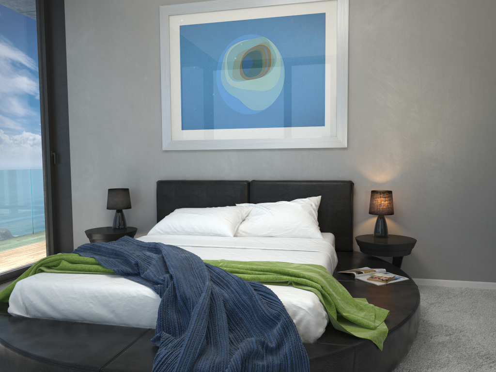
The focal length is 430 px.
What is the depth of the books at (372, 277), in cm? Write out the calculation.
Edge pixels: (337, 272), (407, 279)
True size ≈ 49.7 cm
Size in pixels = √((407 - 337)² + (279 - 272)²) = 70 px
Distance from the camera = focal length · true size / size in pixels = 430 · 49.7 / 70 = 305.3 cm
